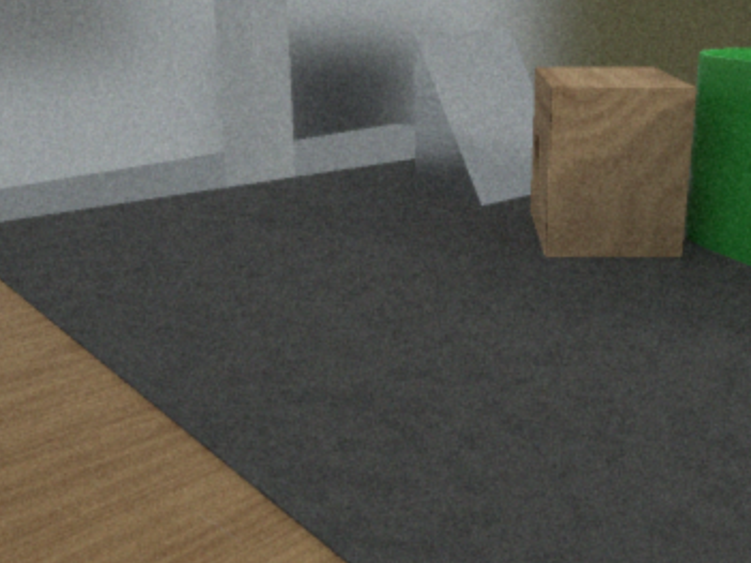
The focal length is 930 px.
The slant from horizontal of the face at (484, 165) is 58 deg.
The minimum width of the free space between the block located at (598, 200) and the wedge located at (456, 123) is 23mm.
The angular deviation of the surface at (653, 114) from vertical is 0 deg.
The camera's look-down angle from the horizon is 18 deg.
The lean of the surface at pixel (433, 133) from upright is 0 deg.
